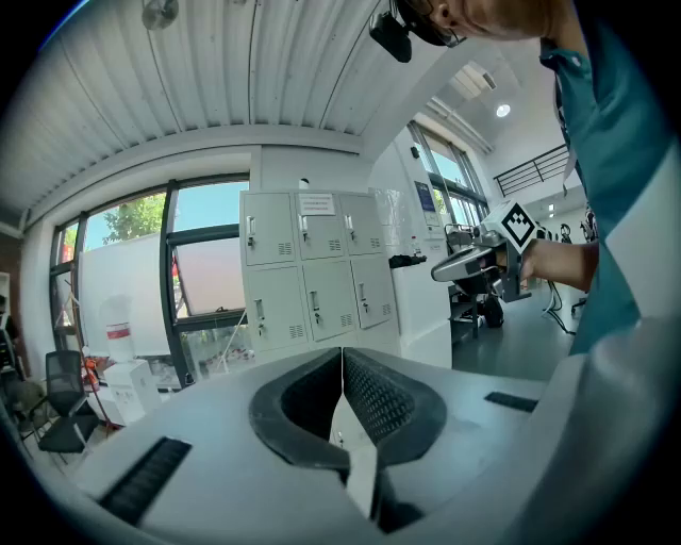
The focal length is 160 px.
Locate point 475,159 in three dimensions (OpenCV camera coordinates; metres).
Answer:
(4.622, -3.840, 3.920)

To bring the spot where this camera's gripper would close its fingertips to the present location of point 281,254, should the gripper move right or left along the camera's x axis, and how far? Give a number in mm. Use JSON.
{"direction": "left", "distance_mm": 344}

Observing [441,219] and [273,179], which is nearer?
[273,179]

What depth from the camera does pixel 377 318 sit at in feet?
3.366

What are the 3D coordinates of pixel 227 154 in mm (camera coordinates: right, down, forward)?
(-1160, -1171, 1216)

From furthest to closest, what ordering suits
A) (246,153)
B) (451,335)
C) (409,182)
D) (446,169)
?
(446,169) → (409,182) → (451,335) → (246,153)

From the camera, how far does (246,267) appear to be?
0.788 meters

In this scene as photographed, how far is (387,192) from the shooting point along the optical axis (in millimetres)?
1301

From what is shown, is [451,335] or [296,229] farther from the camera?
[451,335]

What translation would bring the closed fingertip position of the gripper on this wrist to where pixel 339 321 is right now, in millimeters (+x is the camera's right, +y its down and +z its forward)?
(-17, 260, 824)

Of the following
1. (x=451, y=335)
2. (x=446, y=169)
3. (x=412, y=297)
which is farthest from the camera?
(x=446, y=169)

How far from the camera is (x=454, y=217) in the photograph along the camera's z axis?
2819mm

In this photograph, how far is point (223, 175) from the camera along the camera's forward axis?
1.488 metres

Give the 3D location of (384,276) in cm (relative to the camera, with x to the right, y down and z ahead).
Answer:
(30.0, 4.4, 109.3)

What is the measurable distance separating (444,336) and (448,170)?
4.133m

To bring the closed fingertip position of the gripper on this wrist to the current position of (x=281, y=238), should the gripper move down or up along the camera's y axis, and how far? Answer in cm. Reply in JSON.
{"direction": "up", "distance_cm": 23.1}

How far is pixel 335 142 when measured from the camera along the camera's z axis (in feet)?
5.181

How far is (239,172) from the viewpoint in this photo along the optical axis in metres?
1.561

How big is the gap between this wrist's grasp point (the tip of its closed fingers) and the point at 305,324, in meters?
0.821

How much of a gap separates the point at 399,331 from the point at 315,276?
2.411ft

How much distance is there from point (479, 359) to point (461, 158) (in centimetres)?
588.6

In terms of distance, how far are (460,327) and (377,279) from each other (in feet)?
5.020

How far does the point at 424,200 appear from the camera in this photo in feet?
6.836

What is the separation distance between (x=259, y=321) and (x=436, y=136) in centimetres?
601.9

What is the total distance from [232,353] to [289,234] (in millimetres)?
1508

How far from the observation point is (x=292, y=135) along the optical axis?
1.394 m

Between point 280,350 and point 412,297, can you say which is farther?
point 412,297
